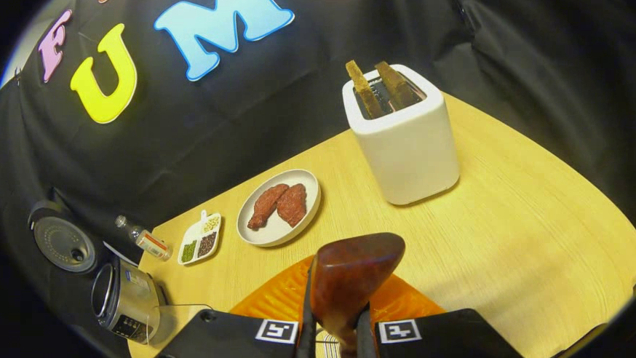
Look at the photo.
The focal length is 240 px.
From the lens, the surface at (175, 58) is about 49.9 cm away.
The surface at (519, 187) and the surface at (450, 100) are 31.8 cm apart.
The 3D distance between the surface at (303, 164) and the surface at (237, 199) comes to 21.6 cm.
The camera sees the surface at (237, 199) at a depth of 61.6 cm.
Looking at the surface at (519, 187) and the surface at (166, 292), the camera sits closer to the surface at (519, 187).
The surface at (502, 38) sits 40.3 cm from the camera.
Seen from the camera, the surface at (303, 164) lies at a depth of 58.1 cm.
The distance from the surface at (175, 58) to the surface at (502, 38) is 98.2 cm.
